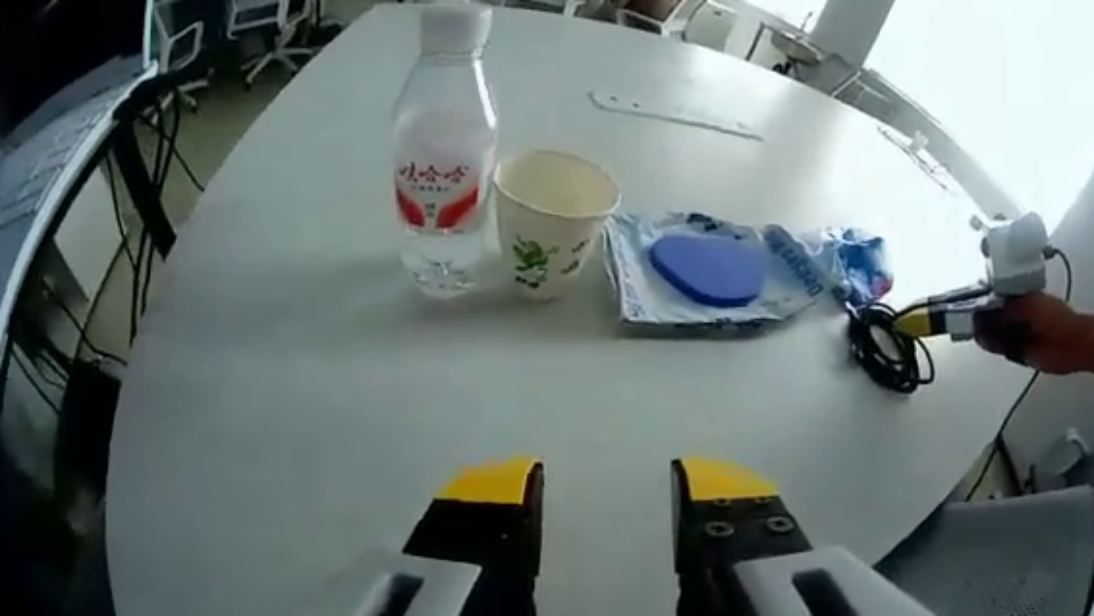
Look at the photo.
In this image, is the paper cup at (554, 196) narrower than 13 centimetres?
Yes
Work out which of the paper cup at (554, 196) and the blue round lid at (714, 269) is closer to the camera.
paper cup
